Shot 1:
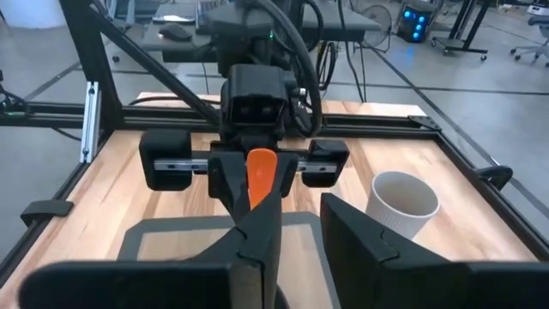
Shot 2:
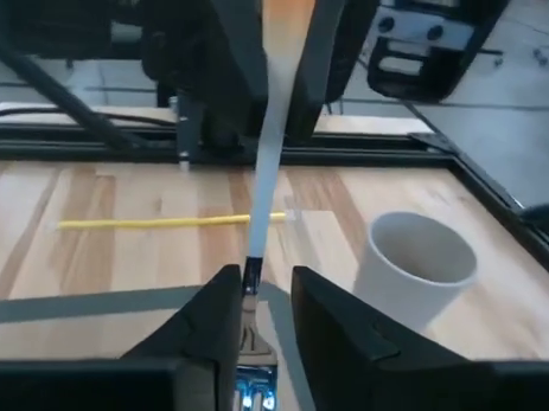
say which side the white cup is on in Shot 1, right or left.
right
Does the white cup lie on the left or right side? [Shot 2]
right
